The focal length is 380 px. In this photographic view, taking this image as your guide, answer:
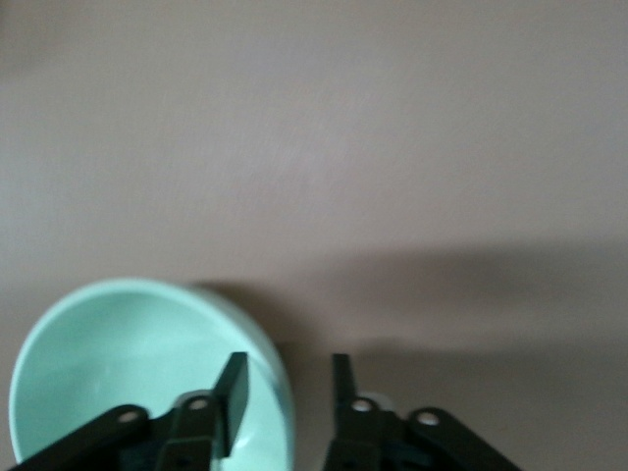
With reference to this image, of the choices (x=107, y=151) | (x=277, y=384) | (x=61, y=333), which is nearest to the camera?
(x=277, y=384)

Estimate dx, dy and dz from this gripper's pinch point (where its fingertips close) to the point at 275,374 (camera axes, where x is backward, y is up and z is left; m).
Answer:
(0.001, 0.001, 0.007)

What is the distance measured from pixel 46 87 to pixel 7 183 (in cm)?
6.3

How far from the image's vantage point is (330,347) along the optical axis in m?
0.195

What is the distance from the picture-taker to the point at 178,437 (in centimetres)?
9.9

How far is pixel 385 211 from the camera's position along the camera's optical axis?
0.603ft

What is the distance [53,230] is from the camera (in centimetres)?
22.3

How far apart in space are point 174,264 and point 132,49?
120 millimetres

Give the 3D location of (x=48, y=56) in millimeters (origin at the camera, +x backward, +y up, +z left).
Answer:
(-216, 104, 154)

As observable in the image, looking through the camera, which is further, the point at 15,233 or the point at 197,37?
the point at 15,233

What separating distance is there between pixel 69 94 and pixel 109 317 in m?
0.130

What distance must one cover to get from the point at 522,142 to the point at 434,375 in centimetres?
11.6

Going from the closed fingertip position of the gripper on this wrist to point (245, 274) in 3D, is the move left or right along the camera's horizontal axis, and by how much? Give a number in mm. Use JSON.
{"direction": "left", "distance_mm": 27}

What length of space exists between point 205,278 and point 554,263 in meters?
0.172

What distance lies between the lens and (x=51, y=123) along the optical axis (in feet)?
0.718

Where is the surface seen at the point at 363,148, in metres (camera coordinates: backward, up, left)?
(-0.184, 0.043, -0.023)

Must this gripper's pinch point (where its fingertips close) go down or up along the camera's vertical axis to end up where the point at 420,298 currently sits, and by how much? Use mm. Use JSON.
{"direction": "up", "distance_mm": 30}

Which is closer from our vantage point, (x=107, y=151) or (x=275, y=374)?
(x=275, y=374)

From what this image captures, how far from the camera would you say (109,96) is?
211mm

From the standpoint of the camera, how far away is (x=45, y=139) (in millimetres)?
221

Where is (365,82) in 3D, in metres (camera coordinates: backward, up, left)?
(-0.182, 0.074, -0.023)

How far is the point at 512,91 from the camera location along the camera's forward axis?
0.169 metres

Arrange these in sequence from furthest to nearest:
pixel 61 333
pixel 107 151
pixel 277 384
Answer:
pixel 107 151 → pixel 61 333 → pixel 277 384

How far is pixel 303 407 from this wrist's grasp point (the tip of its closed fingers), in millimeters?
47

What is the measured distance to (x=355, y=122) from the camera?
0.184 m
